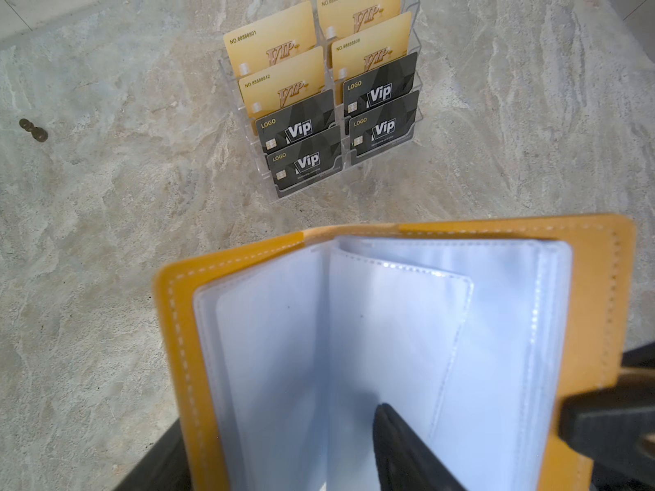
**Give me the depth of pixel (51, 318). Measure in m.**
About 0.261 m from the camera.

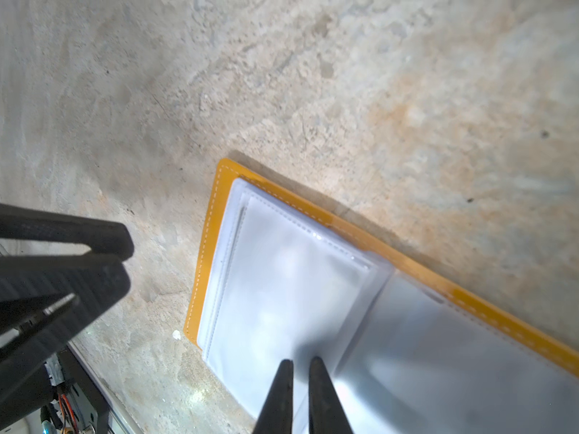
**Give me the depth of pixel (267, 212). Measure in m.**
About 0.108 m from the camera.

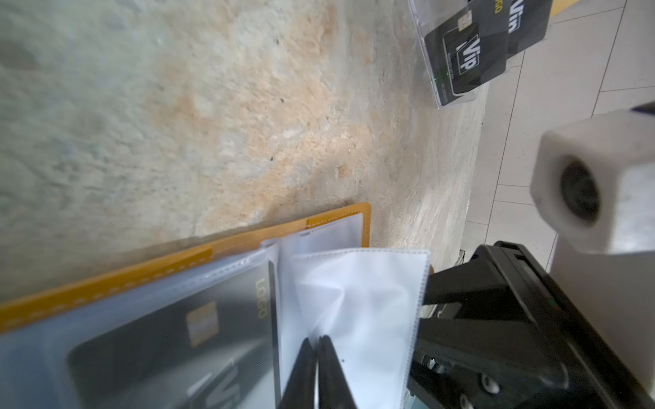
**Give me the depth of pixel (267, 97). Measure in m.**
About 0.079 m from the camera.

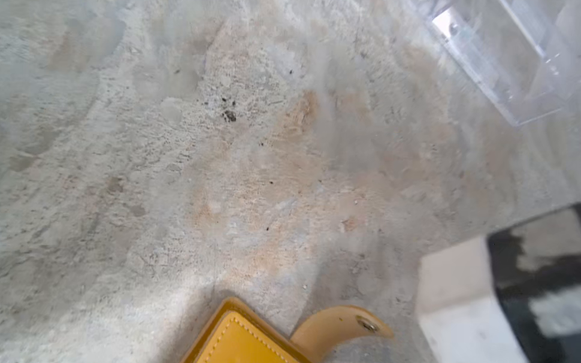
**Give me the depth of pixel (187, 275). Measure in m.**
About 0.163 m from the camera.

